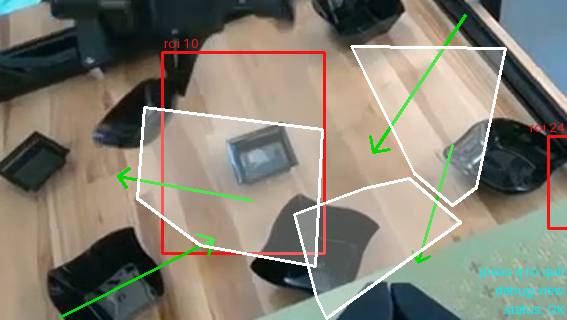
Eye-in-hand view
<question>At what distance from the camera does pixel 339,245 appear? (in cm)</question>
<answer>About 45.9 cm.</answer>
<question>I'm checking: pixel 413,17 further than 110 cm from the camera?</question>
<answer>No.</answer>
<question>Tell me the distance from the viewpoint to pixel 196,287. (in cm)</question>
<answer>About 49.6 cm.</answer>
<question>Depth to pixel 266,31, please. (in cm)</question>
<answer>About 70.4 cm.</answer>
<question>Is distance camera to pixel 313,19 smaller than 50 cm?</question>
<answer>No.</answer>
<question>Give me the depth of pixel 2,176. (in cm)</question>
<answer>About 60.7 cm.</answer>
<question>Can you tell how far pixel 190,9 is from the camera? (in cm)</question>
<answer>About 40.1 cm.</answer>
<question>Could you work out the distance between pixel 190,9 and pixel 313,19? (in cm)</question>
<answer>About 32.5 cm.</answer>
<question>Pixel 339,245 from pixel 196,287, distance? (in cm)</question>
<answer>About 13.8 cm.</answer>
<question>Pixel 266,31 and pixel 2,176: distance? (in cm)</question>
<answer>About 34.1 cm.</answer>
